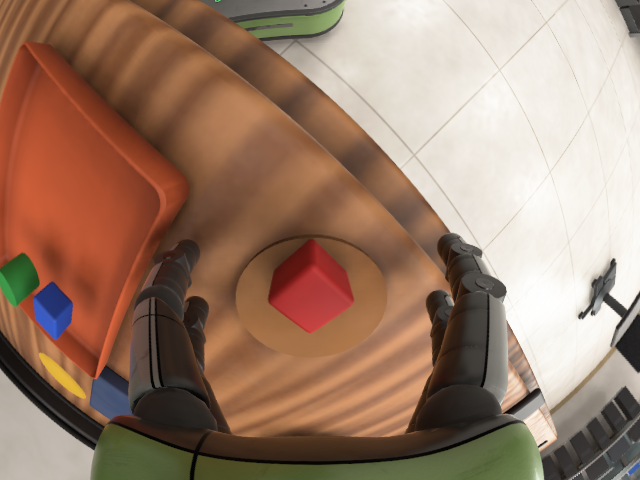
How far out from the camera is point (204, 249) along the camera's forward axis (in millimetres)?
144

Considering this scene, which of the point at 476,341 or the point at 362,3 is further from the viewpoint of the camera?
the point at 362,3

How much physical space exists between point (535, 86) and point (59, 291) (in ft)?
5.098

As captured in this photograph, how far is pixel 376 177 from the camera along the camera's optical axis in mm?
171

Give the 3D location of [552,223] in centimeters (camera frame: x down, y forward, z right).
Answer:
(-9.5, 100.3, 133.8)

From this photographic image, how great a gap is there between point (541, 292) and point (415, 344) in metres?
1.775

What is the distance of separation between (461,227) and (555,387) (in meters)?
4.069

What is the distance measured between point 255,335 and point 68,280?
189 millimetres

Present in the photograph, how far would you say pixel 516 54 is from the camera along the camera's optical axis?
65.5cm

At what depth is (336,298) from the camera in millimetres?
117

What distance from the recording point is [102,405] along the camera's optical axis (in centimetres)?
21.1

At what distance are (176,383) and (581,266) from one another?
2342 millimetres

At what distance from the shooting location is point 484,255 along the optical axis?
1051mm

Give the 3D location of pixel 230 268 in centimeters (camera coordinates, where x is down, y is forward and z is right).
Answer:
(1.8, 15.0, -5.6)

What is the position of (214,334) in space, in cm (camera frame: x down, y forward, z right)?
(7.3, 17.2, -8.1)

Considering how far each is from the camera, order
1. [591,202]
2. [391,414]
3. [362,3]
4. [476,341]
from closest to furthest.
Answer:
[476,341] → [391,414] → [362,3] → [591,202]

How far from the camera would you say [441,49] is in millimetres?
682

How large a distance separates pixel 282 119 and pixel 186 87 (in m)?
0.058

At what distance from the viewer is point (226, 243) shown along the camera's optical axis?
0.143 metres

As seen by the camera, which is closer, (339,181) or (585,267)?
(339,181)

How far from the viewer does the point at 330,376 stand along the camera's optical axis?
0.648 ft

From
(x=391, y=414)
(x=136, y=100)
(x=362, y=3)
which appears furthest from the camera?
(x=362, y=3)

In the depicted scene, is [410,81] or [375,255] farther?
[410,81]
